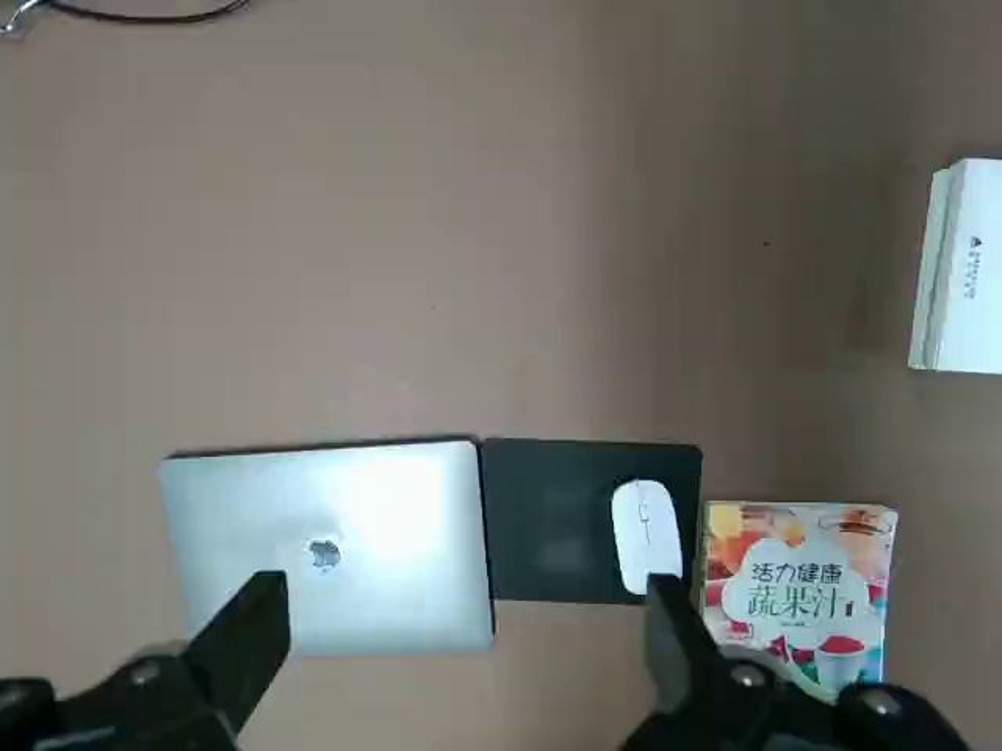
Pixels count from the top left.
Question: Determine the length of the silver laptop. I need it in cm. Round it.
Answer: Somewhere around 30 centimeters.

